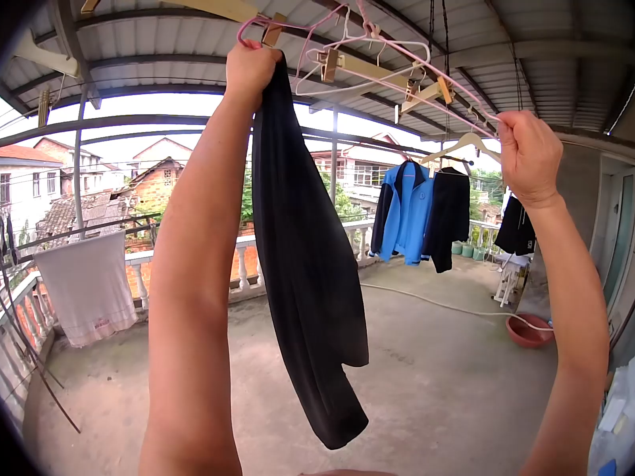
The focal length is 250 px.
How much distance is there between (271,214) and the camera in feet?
0.943

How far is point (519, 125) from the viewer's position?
0.498 ft

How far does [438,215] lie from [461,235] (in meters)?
0.375

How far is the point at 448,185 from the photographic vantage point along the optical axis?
1.877 m

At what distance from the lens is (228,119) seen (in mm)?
213

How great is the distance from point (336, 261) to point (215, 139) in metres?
0.193

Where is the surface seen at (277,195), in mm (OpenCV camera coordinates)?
(-47, -49, 276)

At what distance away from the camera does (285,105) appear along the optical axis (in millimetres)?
267

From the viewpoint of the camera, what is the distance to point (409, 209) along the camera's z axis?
1.717m

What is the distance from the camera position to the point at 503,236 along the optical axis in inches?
72.35

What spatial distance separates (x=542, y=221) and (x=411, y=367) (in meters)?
2.114

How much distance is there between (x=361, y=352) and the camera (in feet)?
1.089

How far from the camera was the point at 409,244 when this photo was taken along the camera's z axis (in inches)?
69.64

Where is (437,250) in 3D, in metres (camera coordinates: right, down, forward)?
(0.959, 0.099, 1.798)

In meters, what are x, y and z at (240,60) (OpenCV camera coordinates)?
(-0.096, -0.209, 0.223)
